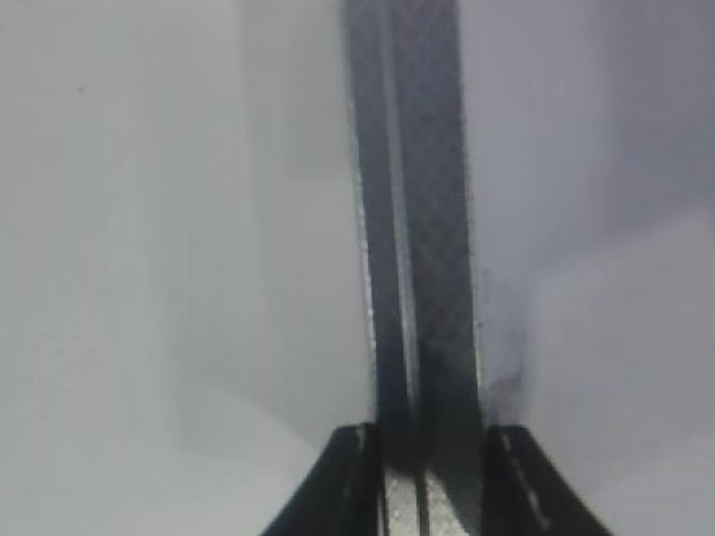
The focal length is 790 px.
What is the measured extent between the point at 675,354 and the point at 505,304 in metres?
0.027

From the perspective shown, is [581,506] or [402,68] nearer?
[581,506]

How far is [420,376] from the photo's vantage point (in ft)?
0.397

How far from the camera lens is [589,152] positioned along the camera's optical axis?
0.376 ft

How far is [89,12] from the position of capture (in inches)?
4.56

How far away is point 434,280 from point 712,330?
43mm

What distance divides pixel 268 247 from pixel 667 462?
7.0 centimetres

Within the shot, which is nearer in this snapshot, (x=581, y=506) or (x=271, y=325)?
(x=581, y=506)

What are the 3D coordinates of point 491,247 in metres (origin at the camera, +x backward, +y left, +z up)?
(-0.118, -0.020, 0.003)

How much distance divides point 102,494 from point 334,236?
0.054m

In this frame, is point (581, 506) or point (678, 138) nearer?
point (581, 506)

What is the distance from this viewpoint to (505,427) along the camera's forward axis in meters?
0.114

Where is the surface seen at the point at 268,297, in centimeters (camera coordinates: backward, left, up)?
(-12.1, 1.3, -0.5)

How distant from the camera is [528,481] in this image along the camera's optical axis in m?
0.096

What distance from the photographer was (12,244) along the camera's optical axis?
121 mm

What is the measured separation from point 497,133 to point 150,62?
5.1 cm

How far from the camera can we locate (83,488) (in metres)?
0.127

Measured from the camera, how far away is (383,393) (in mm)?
122

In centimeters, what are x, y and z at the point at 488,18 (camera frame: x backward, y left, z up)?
(-11.3, -1.9, 3.5)

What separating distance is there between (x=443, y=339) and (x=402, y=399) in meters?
0.011

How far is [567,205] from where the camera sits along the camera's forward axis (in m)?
0.116
